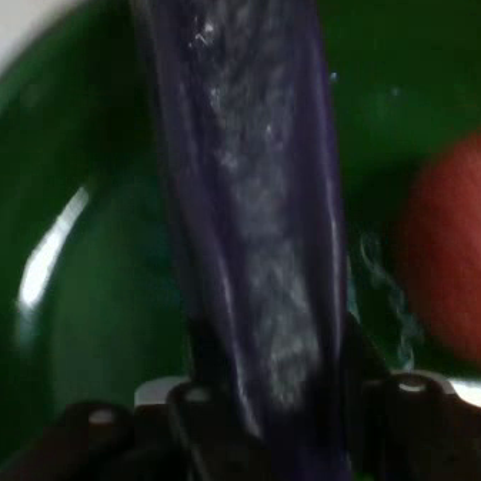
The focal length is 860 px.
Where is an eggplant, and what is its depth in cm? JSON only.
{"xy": [224, 10], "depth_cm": 17.1}
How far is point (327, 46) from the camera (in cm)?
24.1
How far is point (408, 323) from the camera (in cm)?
24.7
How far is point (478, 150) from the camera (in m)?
0.197
